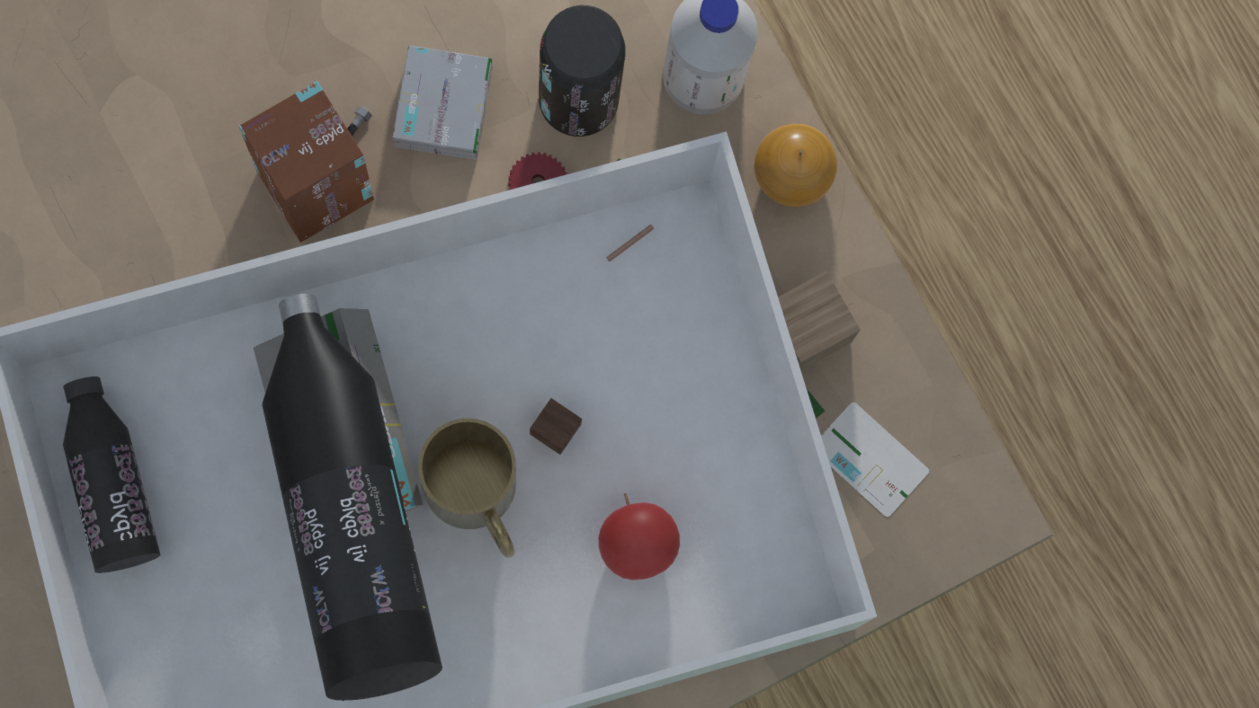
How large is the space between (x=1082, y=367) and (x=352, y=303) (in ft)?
3.35

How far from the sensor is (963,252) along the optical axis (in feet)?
8.84

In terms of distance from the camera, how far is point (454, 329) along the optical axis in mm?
1970

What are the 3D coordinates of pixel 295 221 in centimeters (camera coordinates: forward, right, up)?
(191.5, -26.8, 10.7)

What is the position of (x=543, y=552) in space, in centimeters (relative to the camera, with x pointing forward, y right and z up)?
(193.8, -7.0, -16.1)

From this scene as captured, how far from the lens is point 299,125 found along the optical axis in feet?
6.10

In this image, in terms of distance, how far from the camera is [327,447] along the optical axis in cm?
177.7

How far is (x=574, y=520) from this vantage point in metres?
1.94

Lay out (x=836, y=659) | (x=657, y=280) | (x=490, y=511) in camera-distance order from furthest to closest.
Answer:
(x=836, y=659) > (x=657, y=280) > (x=490, y=511)

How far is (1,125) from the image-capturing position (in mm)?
1989

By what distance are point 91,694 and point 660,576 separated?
0.46 meters

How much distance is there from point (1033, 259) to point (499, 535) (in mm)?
1037

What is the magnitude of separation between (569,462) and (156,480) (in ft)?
1.10

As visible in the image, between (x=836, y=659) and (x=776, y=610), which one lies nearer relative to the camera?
(x=776, y=610)

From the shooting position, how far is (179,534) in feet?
6.32

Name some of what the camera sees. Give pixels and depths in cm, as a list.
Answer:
- card (871, 459): 196.7 cm
- box (308, 161): 185.5 cm

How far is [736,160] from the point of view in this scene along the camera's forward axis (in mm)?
2013
